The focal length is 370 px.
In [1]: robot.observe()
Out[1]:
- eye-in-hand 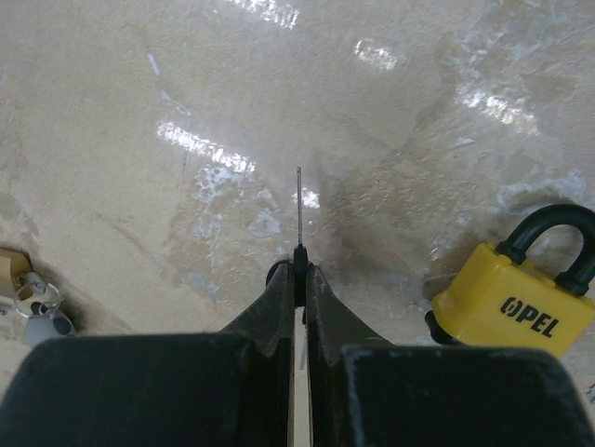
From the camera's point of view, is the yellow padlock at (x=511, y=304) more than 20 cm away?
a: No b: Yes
a
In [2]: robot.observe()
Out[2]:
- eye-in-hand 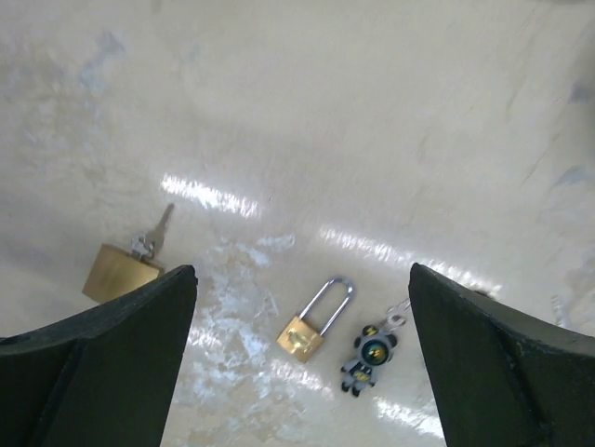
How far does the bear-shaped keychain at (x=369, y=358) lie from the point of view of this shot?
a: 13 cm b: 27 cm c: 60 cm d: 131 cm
b
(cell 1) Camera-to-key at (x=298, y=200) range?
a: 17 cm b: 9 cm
a
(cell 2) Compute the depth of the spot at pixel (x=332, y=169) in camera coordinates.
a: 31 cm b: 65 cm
a
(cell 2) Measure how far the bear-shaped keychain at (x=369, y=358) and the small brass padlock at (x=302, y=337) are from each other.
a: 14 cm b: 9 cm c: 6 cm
c
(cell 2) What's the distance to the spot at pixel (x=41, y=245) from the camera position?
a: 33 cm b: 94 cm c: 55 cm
a
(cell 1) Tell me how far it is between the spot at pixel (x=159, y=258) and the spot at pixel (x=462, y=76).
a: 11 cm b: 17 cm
b
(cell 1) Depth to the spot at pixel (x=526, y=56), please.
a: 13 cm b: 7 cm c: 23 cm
a
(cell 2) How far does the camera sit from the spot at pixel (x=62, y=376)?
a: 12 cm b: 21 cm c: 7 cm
c
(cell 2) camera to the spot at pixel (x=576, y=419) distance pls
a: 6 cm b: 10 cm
a
